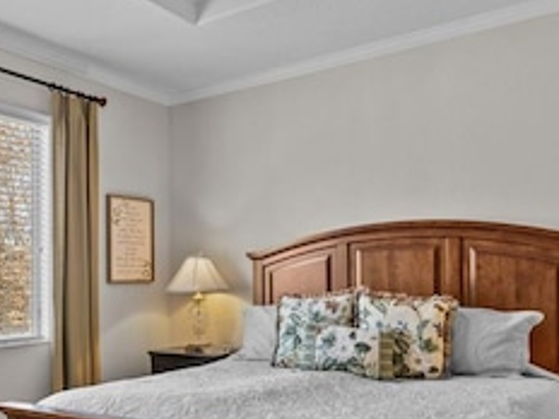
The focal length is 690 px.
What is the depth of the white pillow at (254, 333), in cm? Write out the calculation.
Edges: (262, 305), (254, 360)
Real size ≈ 33.6 cm
Apparent size = √((262 − 254)² + (360 − 305)²) = 56 px
Depth = focal length × real size ÷ apparent size = 690 × 33.6 ÷ 56 = 414.0 cm
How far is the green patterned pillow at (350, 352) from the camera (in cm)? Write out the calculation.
Edges: (316, 347), (394, 356)
Real size ≈ 38.9 cm
Apparent size = √((394 − 316)² + (356 − 347)²) = 79 px
Depth = focal length × real size ÷ apparent size = 690 × 38.9 ÷ 79 = 339.8 cm
